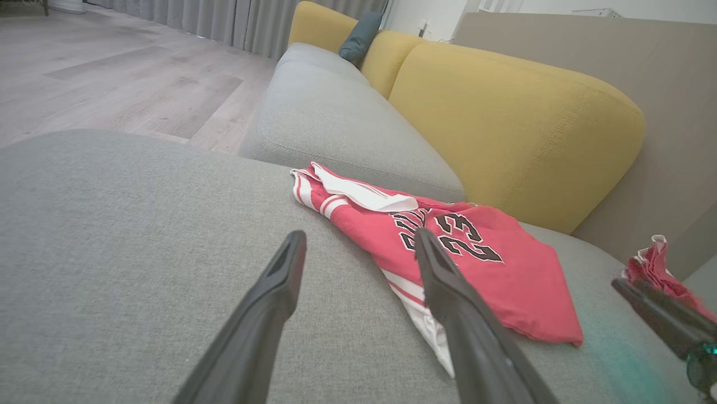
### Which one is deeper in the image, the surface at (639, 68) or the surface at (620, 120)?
the surface at (639, 68)

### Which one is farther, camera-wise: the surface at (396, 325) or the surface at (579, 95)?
the surface at (579, 95)

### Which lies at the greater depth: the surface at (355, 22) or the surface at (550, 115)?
the surface at (355, 22)

